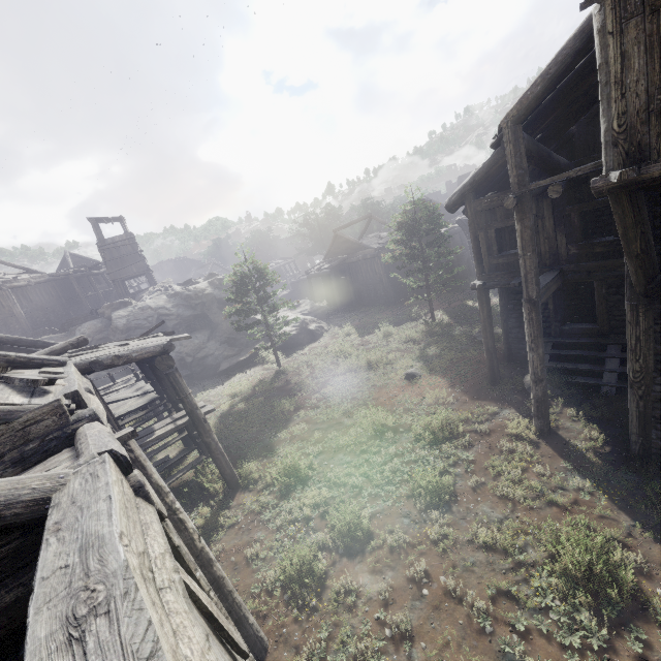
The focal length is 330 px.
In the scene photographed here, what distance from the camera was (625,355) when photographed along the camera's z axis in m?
11.4

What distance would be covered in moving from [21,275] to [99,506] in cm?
4229

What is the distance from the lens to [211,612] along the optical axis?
2988 millimetres

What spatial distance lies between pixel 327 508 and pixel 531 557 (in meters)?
5.08

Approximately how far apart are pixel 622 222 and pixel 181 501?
14.3 meters

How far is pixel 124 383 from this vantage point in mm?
19000

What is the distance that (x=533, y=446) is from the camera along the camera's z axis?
9.89 m

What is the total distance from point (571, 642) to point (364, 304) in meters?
29.4

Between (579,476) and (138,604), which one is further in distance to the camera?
(579,476)

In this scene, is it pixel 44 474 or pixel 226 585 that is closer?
pixel 44 474

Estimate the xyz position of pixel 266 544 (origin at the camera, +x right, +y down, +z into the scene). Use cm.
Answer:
(-169, 569, 878)

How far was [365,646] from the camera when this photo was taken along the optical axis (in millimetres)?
6043

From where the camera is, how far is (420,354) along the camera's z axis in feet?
60.1

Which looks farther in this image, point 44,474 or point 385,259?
point 385,259

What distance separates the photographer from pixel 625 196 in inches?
215

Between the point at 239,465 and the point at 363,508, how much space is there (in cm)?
538

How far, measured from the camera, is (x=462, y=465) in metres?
9.91

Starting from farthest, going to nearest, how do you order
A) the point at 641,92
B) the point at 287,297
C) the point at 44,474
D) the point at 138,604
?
1. the point at 287,297
2. the point at 641,92
3. the point at 44,474
4. the point at 138,604

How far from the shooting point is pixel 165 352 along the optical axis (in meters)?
10.3

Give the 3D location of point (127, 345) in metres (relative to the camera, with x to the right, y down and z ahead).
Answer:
(-6.40, 0.47, 10.42)

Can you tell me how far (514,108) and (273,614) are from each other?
40.9ft

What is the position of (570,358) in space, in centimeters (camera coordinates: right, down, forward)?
(970, 115, 1334)

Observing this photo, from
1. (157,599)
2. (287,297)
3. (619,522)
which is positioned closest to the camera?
(157,599)
